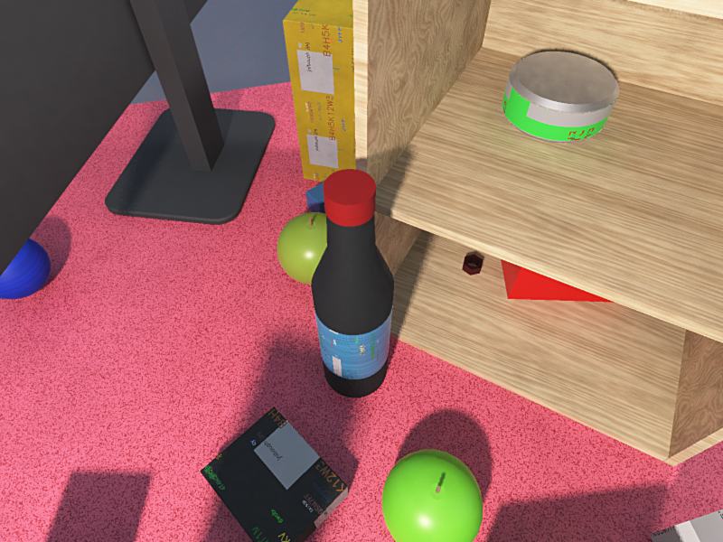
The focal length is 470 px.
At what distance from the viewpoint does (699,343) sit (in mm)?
421

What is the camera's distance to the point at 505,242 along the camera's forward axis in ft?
1.035

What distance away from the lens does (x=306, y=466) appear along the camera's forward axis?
1.205 feet

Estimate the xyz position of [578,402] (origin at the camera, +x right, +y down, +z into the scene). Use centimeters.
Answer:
(19.3, 11.7, 42.0)

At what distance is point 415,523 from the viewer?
12.42 inches

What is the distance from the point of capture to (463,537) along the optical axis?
12.44 inches

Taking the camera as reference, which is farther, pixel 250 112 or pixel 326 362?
pixel 250 112

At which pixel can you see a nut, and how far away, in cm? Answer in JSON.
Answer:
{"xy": [474, 261], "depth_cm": 51.2}

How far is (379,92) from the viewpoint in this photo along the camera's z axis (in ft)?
0.943

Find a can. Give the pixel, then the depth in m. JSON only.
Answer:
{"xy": [559, 97], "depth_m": 0.357}

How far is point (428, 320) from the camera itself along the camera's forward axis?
0.472m

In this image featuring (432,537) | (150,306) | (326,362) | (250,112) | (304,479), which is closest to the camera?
(432,537)

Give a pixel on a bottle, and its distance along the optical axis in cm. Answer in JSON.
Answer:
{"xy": [352, 288], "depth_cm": 30.9}

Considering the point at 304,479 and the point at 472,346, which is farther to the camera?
the point at 472,346

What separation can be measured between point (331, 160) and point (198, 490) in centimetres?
38.0

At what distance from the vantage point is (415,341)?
45.8 cm

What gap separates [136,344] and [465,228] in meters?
0.343

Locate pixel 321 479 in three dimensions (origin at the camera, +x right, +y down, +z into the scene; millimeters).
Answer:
(-31, 160, 362)

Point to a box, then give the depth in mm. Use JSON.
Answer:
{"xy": [275, 481], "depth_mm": 361}

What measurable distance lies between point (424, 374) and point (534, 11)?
347mm

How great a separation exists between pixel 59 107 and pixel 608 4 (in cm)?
45.7
